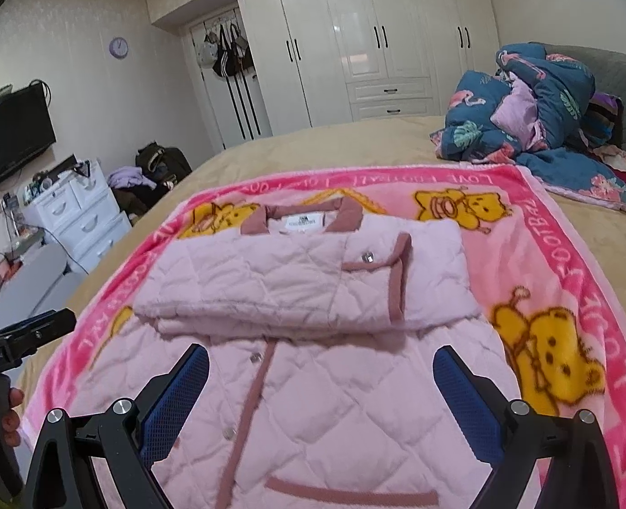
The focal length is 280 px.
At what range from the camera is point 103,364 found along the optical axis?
315 mm

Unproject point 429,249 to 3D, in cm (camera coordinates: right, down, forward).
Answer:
(15.5, -0.8, 34.9)

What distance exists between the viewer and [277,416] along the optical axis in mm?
235

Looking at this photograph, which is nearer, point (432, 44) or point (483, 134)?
point (483, 134)

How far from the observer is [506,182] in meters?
0.582

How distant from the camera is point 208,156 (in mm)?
3206

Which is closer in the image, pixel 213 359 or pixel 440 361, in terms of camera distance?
pixel 440 361

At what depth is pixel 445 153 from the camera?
0.768 metres

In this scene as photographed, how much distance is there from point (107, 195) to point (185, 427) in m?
1.735

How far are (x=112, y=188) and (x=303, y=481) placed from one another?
197.6cm

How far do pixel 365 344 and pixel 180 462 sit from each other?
0.777 feet

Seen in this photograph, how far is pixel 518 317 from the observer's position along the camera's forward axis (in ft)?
0.900

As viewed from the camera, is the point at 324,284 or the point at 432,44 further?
the point at 432,44

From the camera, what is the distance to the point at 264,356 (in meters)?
0.305

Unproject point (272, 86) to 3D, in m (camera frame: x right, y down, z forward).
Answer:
(-0.397, -1.609, 2.296)

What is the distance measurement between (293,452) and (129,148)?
8.520 ft

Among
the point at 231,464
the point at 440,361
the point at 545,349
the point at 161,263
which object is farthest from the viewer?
the point at 161,263

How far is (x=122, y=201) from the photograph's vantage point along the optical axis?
1489 mm

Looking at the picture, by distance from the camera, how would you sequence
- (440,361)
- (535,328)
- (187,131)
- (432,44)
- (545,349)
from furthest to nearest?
(187,131), (432,44), (535,328), (545,349), (440,361)

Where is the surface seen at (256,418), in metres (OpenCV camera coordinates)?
(-0.057, 0.160, 0.237)

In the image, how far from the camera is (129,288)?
0.533 metres

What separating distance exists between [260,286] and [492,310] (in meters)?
0.304

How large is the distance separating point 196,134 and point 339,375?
11.305ft
